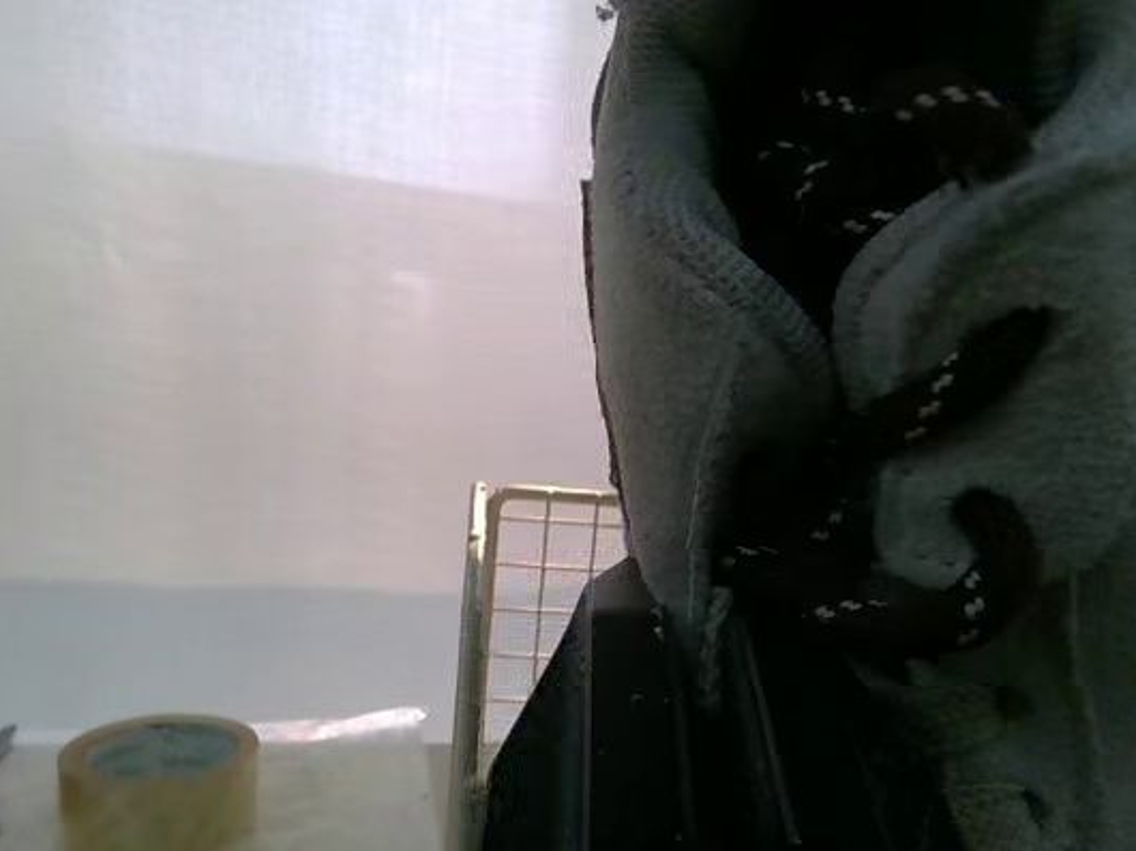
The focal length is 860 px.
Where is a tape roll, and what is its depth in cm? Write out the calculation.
Position in the image: (157, 783)
Opposite edges: (58, 790), (256, 790)
Size in pixels = 256 - 58 = 198 px
Physical size ≈ 10.3 cm
Depth = focal length · physical size / size in pixels = 860 · 10.3 / 198 = 44.7 cm
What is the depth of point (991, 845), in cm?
7.7
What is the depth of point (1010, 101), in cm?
6.6
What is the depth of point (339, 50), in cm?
59.4
